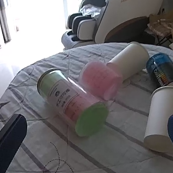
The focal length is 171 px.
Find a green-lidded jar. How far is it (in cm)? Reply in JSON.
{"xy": [72, 102], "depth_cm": 25.0}
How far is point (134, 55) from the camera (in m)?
0.377
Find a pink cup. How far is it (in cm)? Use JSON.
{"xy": [101, 79], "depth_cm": 32.1}
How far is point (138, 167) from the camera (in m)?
0.206
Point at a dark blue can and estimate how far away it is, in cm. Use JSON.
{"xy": [166, 71], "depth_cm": 31.8}
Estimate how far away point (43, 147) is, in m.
0.240
